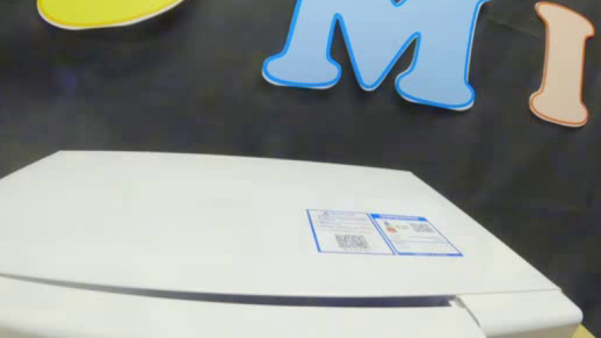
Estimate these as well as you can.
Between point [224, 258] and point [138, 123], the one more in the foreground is point [224, 258].
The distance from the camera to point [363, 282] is 16 cm.
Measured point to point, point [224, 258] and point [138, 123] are 39 cm apart.
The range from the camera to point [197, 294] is 14 cm.
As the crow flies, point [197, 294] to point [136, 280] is 3 cm.
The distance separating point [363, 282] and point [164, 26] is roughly 48 cm.
